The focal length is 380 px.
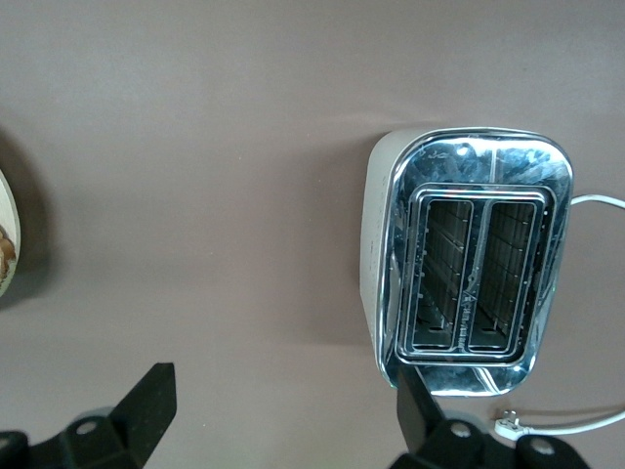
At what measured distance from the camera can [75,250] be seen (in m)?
0.51

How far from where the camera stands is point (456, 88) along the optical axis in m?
0.45

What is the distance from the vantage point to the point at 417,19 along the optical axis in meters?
0.43

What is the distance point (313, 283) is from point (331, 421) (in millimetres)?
233

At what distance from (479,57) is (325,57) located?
0.18 meters

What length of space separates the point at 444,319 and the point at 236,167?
30.4 cm

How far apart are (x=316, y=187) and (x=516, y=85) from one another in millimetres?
269

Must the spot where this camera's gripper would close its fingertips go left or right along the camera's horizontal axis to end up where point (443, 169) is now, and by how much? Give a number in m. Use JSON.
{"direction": "right", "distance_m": 0.112}

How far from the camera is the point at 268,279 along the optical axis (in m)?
0.52

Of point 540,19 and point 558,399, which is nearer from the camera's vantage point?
point 540,19

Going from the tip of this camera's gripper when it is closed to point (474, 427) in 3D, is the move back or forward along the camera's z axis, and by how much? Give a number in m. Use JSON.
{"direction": "back", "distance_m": 0.059}

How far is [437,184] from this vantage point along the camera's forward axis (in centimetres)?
30.0

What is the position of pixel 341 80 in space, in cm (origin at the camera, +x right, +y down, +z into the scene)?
(3.1, -18.6, 45.1)

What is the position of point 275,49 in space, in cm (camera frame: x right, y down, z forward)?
(-4.6, -22.0, 44.3)

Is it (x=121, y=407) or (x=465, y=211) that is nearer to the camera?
(x=121, y=407)

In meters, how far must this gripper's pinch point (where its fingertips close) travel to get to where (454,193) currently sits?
0.21

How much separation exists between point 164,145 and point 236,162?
0.09 m

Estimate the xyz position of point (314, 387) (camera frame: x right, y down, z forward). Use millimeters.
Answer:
(0, 228, 568)

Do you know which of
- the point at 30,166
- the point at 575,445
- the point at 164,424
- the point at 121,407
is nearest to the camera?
the point at 121,407

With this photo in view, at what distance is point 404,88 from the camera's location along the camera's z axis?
1.485 ft

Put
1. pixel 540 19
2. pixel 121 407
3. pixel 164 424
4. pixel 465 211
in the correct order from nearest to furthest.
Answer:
pixel 121 407, pixel 164 424, pixel 465 211, pixel 540 19

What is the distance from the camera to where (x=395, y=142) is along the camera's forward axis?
0.36 metres

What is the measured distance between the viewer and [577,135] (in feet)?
1.53

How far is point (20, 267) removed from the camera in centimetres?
52.1

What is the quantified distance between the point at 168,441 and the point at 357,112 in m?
0.57

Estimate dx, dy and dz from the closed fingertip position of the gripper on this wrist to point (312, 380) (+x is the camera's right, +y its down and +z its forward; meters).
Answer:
(0.006, 0.156, 0.401)

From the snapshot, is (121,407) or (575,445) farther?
(575,445)
